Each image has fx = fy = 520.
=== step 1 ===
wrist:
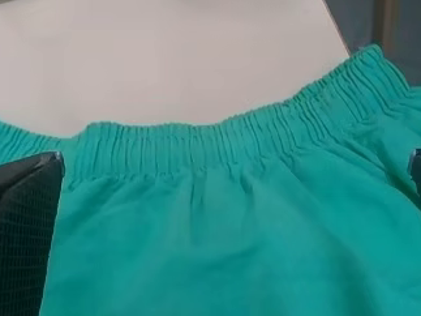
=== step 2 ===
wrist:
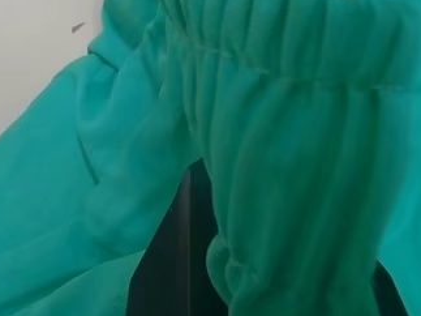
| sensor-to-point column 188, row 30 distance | 6.4 cm |
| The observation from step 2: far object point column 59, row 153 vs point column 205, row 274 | point column 59, row 153 |
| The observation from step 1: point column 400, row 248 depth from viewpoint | 17.7 cm |
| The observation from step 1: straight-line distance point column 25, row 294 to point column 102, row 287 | 9.7 cm |
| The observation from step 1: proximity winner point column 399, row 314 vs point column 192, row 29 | point column 399, row 314 |
